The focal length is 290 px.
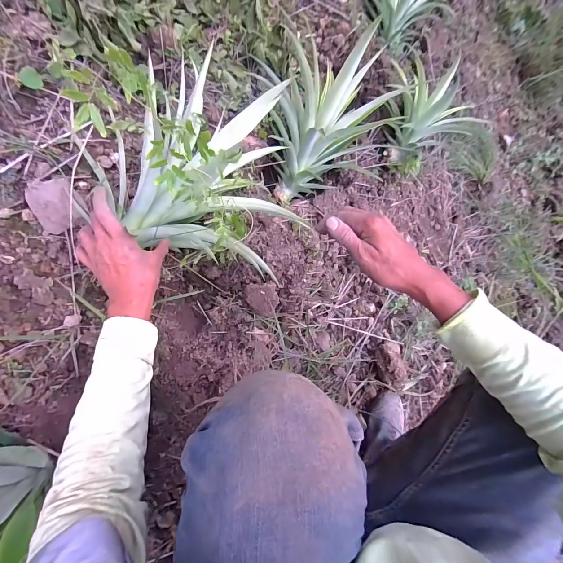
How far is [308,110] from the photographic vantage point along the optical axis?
60.1cm

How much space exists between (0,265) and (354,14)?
1123 millimetres

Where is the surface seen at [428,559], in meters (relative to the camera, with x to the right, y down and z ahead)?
(0.116, 0.218, 0.226)

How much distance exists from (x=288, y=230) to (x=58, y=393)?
0.50 metres

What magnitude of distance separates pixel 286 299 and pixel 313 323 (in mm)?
132

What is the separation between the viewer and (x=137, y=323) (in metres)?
0.40

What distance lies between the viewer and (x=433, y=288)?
12.92 inches

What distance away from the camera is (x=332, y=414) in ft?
0.65

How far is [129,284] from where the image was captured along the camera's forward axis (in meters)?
0.41

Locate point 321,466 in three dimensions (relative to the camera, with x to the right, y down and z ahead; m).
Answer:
(0.023, 0.106, 0.165)

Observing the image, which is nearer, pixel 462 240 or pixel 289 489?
pixel 289 489

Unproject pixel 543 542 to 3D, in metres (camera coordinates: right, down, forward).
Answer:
(0.293, 0.291, 0.323)

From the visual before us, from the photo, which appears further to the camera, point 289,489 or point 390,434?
point 390,434

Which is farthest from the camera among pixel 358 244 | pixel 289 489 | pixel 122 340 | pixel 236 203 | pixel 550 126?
pixel 550 126

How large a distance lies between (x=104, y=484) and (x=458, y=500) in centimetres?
42.9

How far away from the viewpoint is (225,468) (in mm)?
168

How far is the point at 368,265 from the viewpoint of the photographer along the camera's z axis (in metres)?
0.34

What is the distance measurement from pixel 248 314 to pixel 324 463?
426mm

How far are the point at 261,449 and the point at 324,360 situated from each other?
539mm

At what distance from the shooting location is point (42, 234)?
1.568 ft

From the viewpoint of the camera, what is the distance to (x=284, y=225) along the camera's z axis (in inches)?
25.77

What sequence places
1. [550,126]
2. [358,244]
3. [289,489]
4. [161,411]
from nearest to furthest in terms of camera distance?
[289,489]
[358,244]
[161,411]
[550,126]

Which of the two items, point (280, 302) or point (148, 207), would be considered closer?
point (148, 207)
